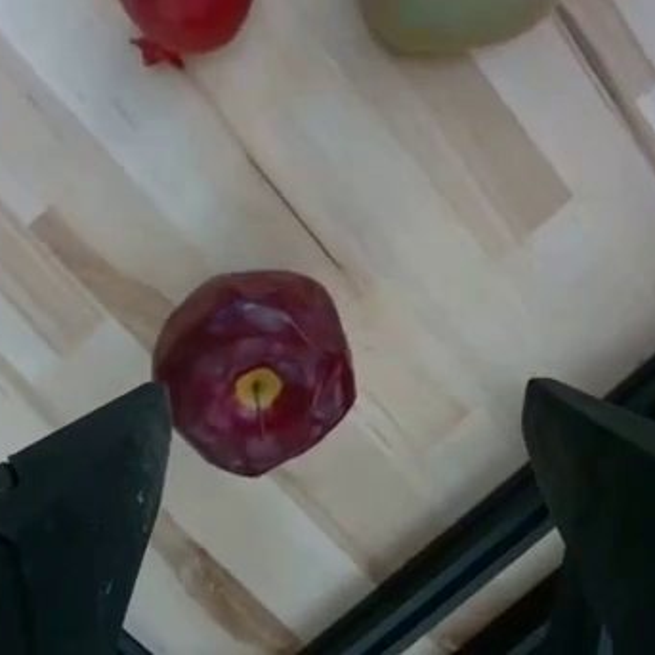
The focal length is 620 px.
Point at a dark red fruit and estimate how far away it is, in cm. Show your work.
Position in the image: (186, 4)
Opposite edges: (132, 17), (245, 17)
Size in the image = 245 - 132 = 113 px
True size ≈ 3.7 cm
Distance = focal length * true size / size in the image = 620 * 3.7 / 113 = 20.3 cm
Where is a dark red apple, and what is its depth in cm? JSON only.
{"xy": [254, 369], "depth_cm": 18.4}
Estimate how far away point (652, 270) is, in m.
0.271
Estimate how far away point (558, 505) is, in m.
0.097
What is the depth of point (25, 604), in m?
0.061
